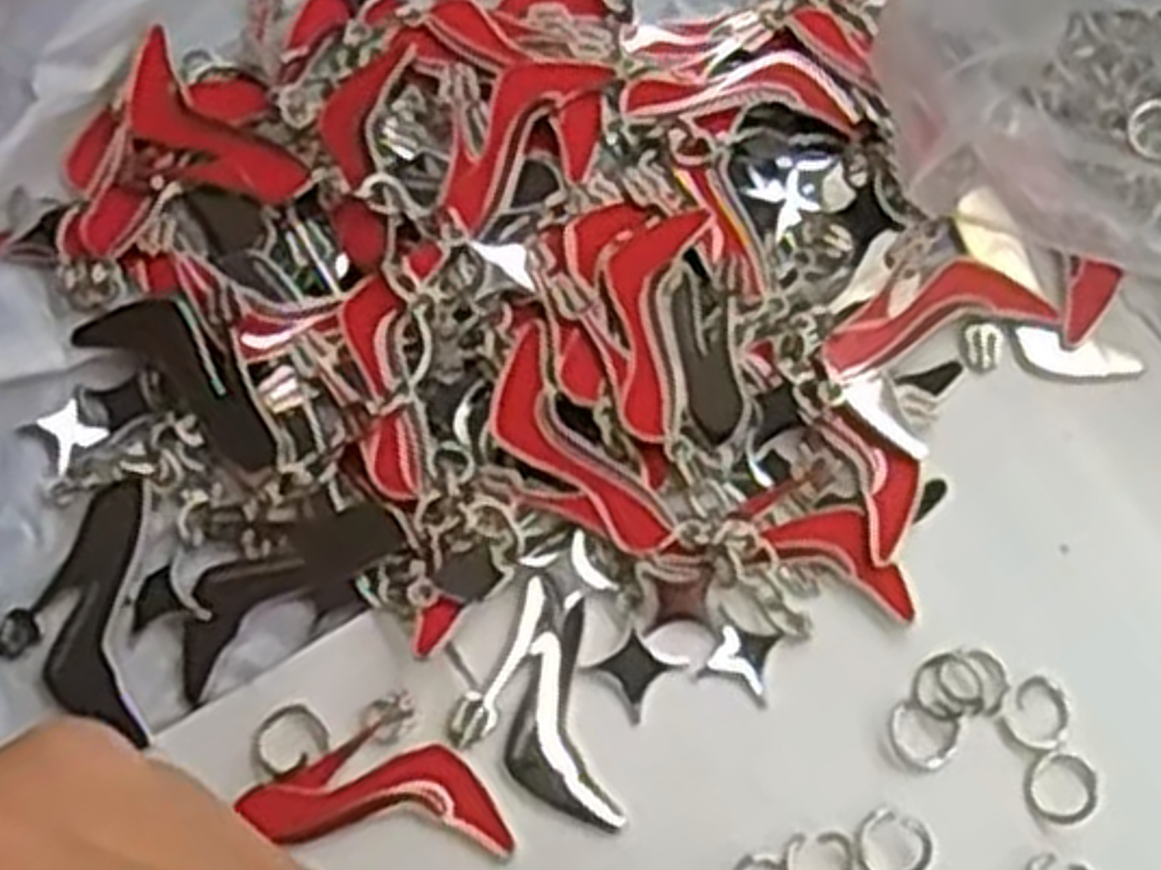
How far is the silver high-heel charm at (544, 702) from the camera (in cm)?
28.7
